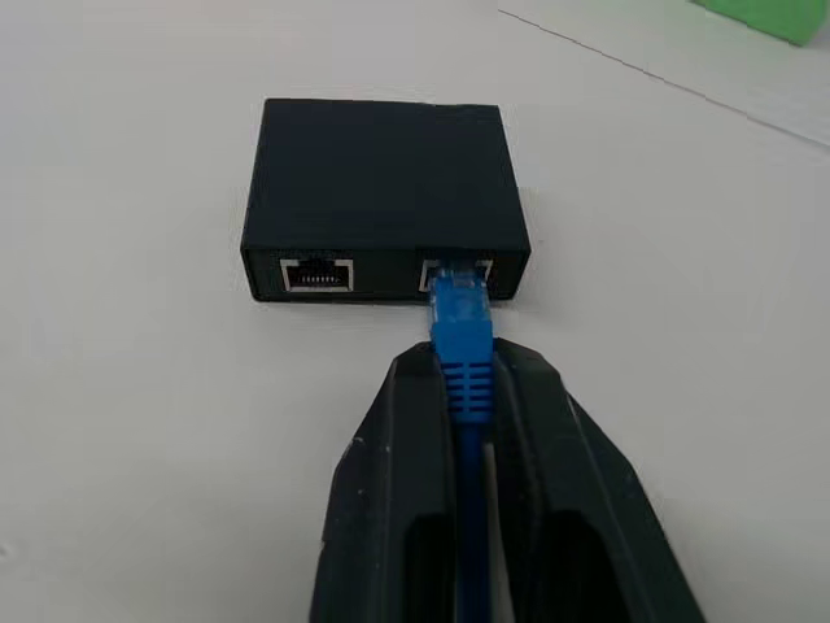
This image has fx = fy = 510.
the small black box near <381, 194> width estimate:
2 inches
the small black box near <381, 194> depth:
4 inches
